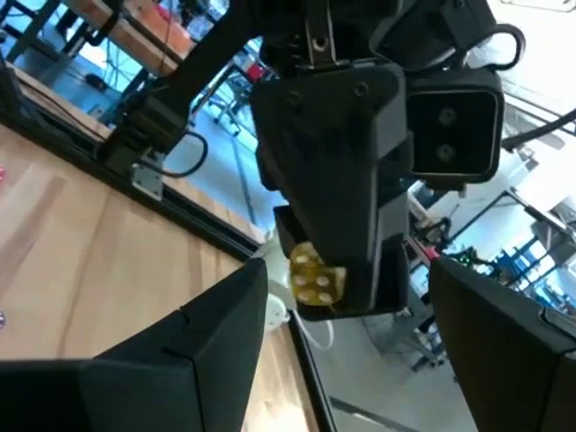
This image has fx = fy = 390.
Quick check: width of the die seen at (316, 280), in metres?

0.015

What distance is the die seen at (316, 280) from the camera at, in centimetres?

10.5

